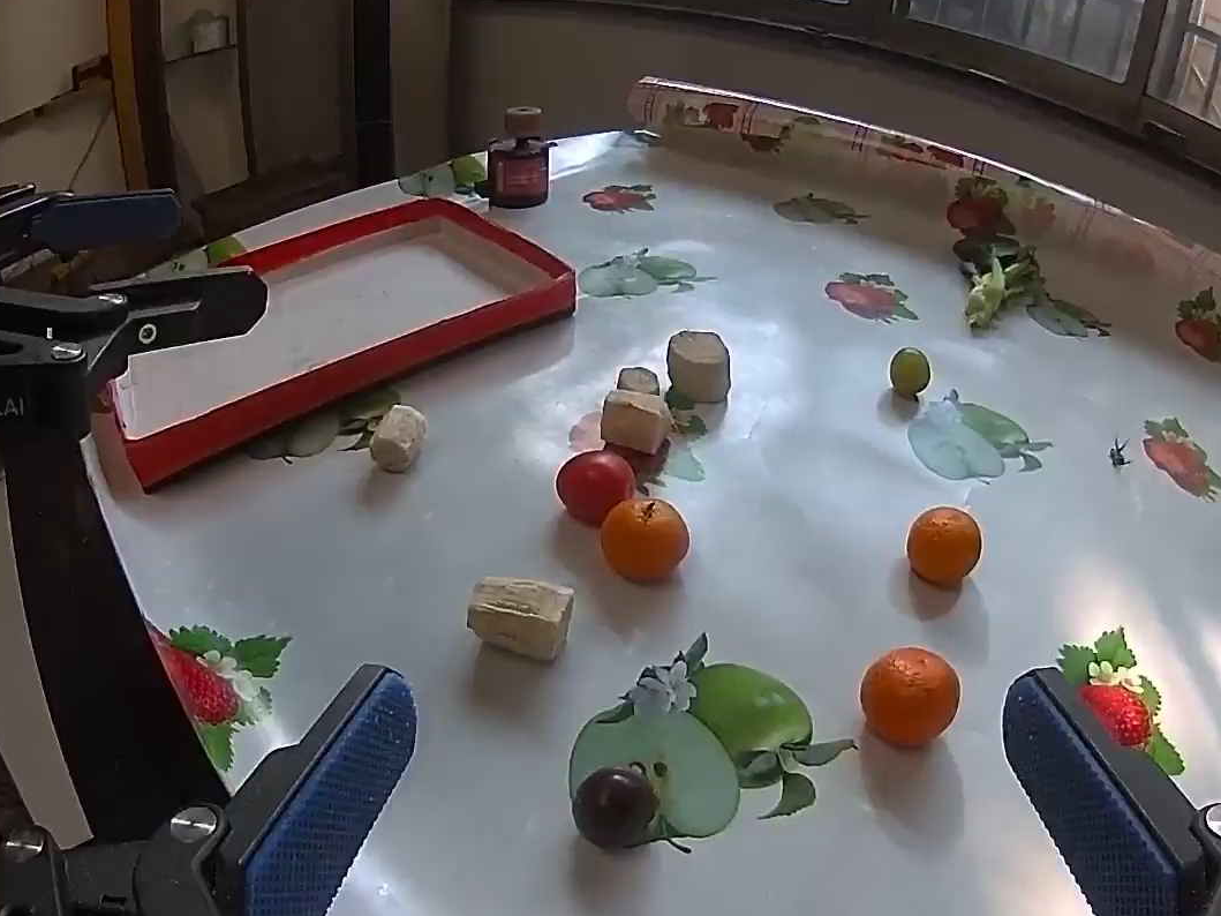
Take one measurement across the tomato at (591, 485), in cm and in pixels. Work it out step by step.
Real size ≈ 3.4 cm
Edges: (565, 509), (624, 457)
Apparent size = sqrt((624 - 565)^2 + (509 - 457)^2) = 79 px
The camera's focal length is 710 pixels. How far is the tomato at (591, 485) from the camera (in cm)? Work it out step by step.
Depth = focal length * real size / apparent size = 710 * 3.4 / 79 = 30.6 cm
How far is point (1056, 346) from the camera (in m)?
0.514
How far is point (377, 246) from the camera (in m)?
0.516
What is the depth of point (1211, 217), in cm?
104.5
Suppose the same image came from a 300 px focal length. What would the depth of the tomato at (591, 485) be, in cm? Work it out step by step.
Depth = focal length * real size / apparent size = 300 * 3.4 / 79 = 12.9 cm
